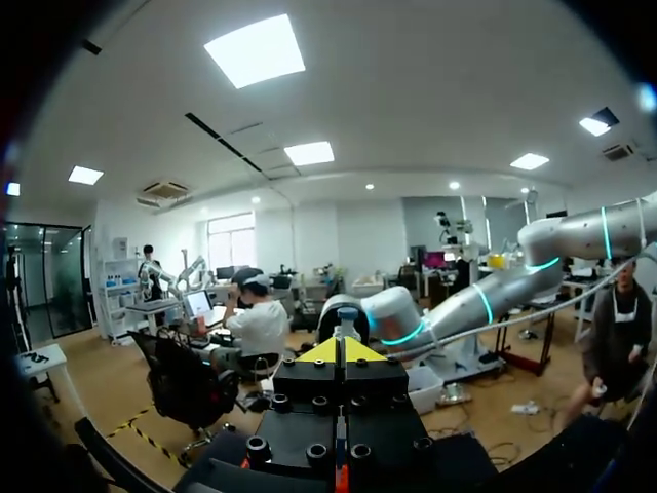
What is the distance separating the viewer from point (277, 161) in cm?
284.5

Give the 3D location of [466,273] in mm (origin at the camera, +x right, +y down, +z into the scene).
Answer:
(2515, 328, 3775)

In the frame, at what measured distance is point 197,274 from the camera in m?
4.126

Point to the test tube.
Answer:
(348, 324)

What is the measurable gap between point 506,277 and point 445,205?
17.446ft

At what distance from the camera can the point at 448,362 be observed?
178.7cm

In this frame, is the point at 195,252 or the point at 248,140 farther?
the point at 195,252

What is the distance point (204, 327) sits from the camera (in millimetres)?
1403

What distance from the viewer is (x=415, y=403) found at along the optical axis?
1.212m

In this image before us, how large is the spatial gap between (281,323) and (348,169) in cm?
273.0

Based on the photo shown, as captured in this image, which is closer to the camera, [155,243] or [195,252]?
[155,243]

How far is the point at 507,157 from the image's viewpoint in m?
2.504

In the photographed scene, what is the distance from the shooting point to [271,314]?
4.786 feet

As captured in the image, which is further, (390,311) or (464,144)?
(464,144)

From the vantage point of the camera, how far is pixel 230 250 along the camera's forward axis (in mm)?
5210

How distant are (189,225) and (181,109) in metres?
4.535

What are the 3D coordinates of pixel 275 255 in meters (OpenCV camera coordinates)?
(-1.488, -0.043, 5.000)

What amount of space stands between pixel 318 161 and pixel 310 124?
2.862 ft
